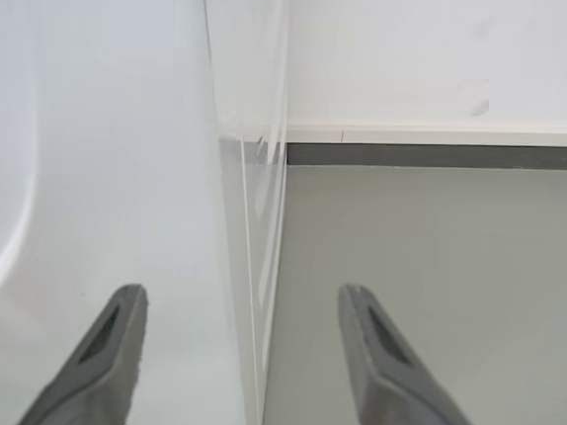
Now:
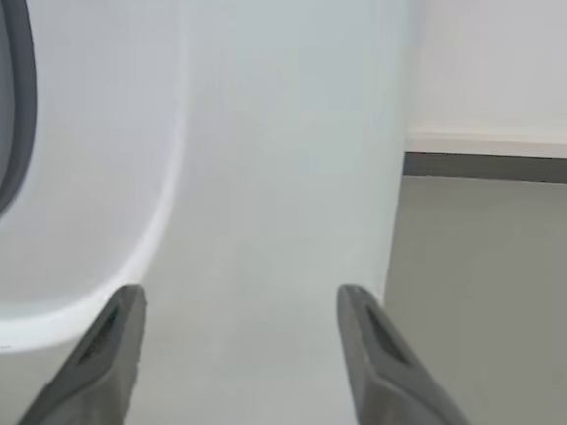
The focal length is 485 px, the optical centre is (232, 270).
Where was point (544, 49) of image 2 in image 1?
[419, 47]
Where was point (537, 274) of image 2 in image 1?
[421, 249]
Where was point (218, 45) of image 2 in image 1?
[49, 44]
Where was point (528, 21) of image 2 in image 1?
[403, 21]
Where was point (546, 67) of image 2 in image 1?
[422, 63]
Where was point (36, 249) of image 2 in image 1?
out of view
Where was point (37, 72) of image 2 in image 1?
out of view
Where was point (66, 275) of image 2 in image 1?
out of view
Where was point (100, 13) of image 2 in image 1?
out of view
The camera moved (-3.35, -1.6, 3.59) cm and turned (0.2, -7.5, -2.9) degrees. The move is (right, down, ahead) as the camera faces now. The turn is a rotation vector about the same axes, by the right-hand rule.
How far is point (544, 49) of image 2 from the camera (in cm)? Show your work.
Same point in image 1: (419, 47)
Lens distortion: too large to triangulate
Depth by eye ≈ 63.1 cm
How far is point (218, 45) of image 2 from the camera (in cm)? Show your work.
Same point in image 1: (49, 44)
Lens distortion: small
Without the rotation = (49, 44) rotated by (-0.2, 7.5, 2.9) degrees = (130, 47)
Shift in x = 130 - 218 = -88 px
Pixels from centre = 130 - 232 = -102 px
Depth = (focal length × move right - pixels from centre × move ahead) / shift = (485 × (-3.35) - (-102) × 3.59) / (-88) = (-1624.75 - (-366.18)) / (-88) = -1258.57 / (-88) = 14.3 cm
